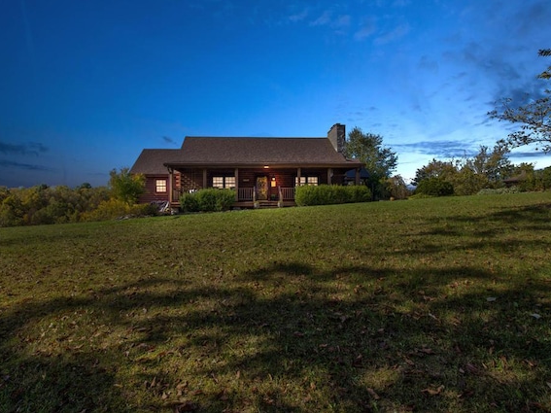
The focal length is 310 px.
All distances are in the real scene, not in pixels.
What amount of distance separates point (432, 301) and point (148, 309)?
13.1ft

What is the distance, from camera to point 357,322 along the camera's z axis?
383cm

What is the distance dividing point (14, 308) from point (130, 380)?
10.3ft

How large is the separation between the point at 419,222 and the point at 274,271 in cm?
600

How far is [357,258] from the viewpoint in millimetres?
6294

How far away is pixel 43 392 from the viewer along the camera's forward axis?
9.18 feet

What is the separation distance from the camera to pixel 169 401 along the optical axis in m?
2.61

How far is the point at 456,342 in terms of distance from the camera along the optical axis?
3323mm

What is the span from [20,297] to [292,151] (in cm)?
2168

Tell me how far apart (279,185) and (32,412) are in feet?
72.9

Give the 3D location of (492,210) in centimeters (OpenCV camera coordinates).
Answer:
(763, 14, 1109)

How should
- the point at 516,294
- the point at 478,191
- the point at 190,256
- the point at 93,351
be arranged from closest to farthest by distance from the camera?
the point at 93,351
the point at 516,294
the point at 190,256
the point at 478,191

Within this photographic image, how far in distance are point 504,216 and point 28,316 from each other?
11919 millimetres

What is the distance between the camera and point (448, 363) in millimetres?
2979

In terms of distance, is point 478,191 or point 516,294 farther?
point 478,191

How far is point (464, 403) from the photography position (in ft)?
8.17

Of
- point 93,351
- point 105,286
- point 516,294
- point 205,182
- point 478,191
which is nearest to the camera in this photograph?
point 93,351

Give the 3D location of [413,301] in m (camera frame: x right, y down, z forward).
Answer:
(1.88, 1.30, 4.28)

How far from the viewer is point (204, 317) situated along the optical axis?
4117 millimetres

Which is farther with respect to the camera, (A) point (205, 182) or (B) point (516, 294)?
(A) point (205, 182)

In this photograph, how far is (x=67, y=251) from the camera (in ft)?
27.4

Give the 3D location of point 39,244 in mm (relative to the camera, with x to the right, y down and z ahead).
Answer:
(-7452, 1194, 9609)

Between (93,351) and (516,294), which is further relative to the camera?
(516,294)
